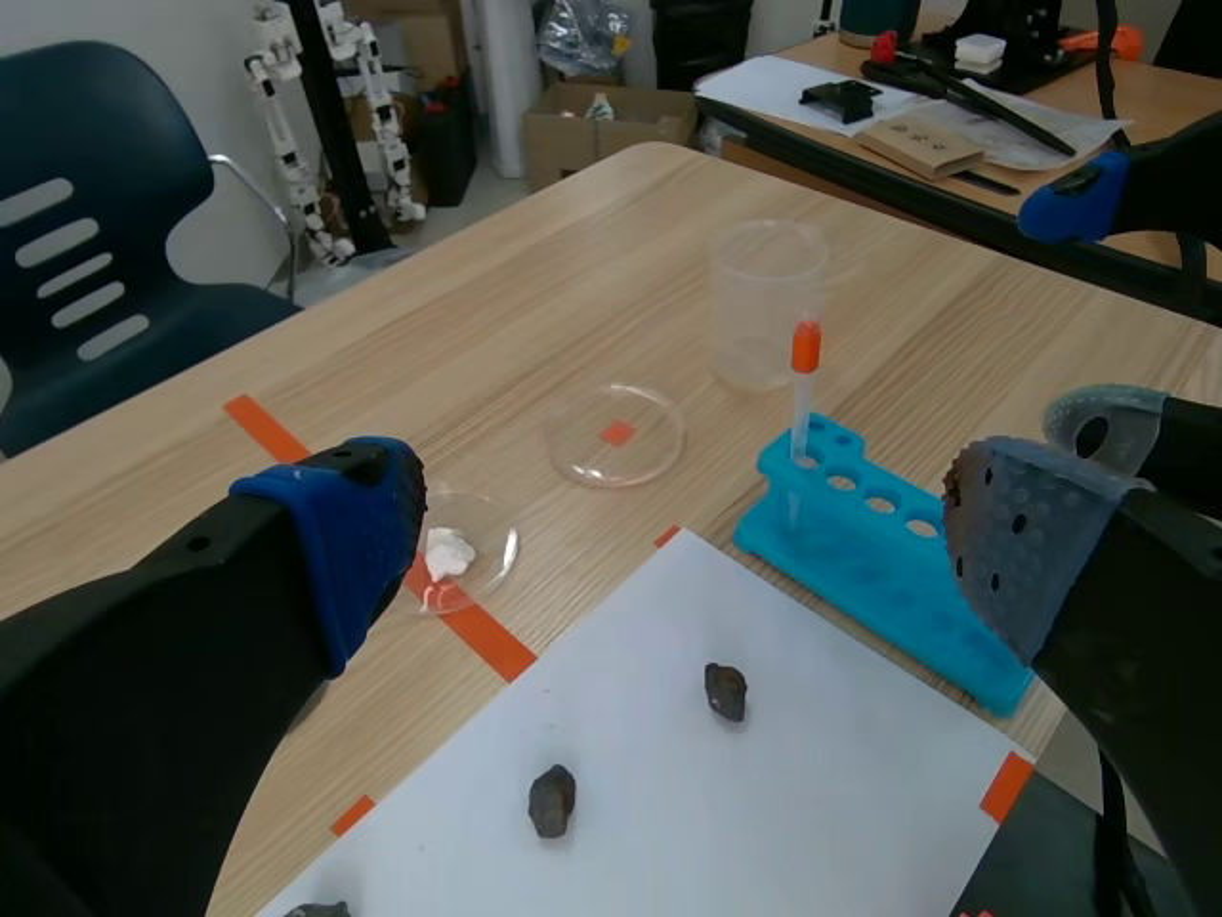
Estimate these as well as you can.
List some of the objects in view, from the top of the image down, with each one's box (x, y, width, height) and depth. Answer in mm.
1. white robot model: [244, 0, 182, 266], 1641 mm
2. cardboard box: [399, 13, 69, 79], 2198 mm
3. dark blue chair: [0, 42, 298, 415], 971 mm
4. white paper sheet: [697, 55, 223, 81], 961 mm
5. white paper sheet: [911, 80, 219, 90], 805 mm
6. cardboard box: [523, 82, 174, 109], 2120 mm
7. clear plastic beaker: [710, 220, 117, 172], 519 mm
8. test tube: [789, 319, 32, 214], 320 mm
9. clear petri dish: [544, 384, 141, 103], 503 mm
10. blue test tube rack: [733, 415, 300, 301], 411 mm
11. clear petri dish: [416, 491, 103, 124], 452 mm
12. white cotton piece: [426, 527, 49, 56], 421 mm
13. white paper sheet: [262, 531, 752, 386], 354 mm
14. dark grey rock: [705, 663, 42, 59], 351 mm
15. dark grey rock: [529, 764, 48, 75], 319 mm

